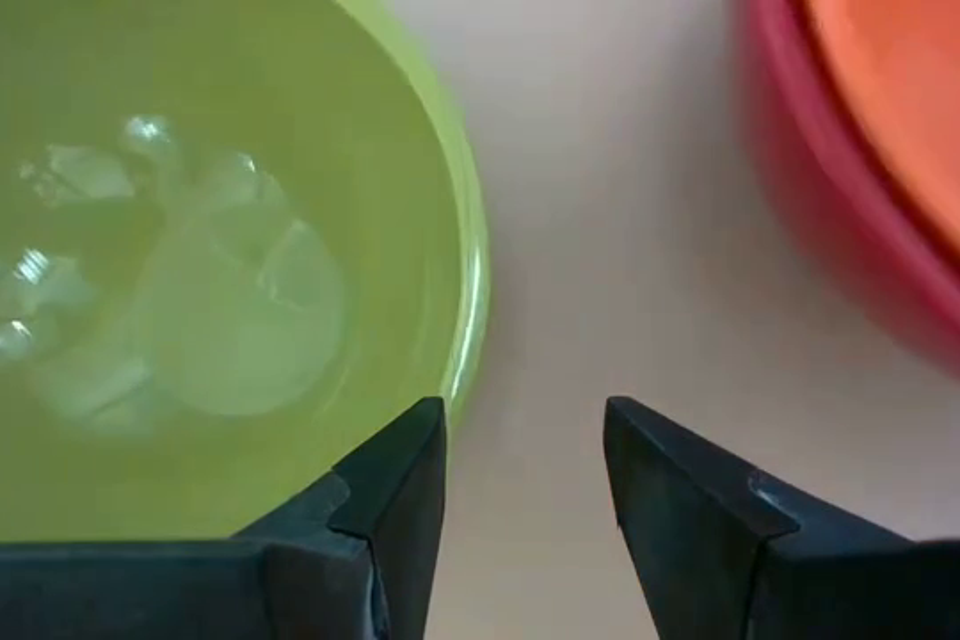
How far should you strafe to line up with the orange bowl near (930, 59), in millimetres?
I'd say 151 mm right.

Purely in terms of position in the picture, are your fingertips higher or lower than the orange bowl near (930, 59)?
The fingertips are lower in the picture.

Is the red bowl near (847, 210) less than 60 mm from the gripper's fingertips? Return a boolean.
false

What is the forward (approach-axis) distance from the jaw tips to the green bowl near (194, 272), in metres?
About 0.093 m.

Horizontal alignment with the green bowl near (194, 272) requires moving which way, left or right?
Looks like left.

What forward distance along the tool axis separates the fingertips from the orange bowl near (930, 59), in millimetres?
124 mm in the pointing direction.

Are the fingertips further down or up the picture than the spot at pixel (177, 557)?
In the picture, the fingertips appear further up.

